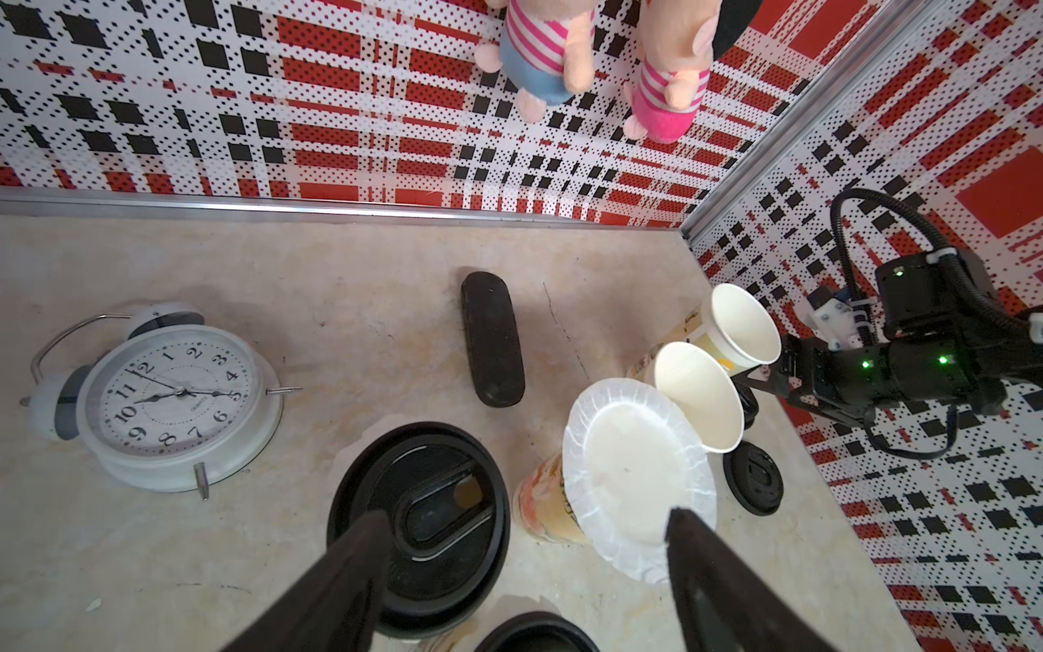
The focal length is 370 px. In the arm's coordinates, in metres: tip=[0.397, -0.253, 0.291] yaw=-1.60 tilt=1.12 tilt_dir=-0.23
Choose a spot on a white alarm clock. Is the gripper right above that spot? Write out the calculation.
White alarm clock: pixel (169, 395)
Spot straight below the gripper: (449, 559)
Gap right in the image ≈ -0.192 m
Gap up in the image ≈ 0.101 m
Image right, in the arm's axes = (cos(yaw), sin(yaw)) = (cos(-1.60), sin(-1.60)) = (-0.029, -1.000)
Image up, in the arm's axes = (-sin(yaw), cos(yaw)) = (1.000, -0.029)
Move = gap right · image right + gap up · image up = -0.192 · (-0.029, -1.000) + 0.101 · (1.000, -0.029) = (0.107, 0.189) m
New position = tip + move = (0.397, -0.253) + (0.107, 0.189) = (0.504, -0.064) m
Length of the move = √(0.107² + 0.189²) = 0.217 m
Lined up (within 0.02 m)? 0.217 ≥ 0.02, so no
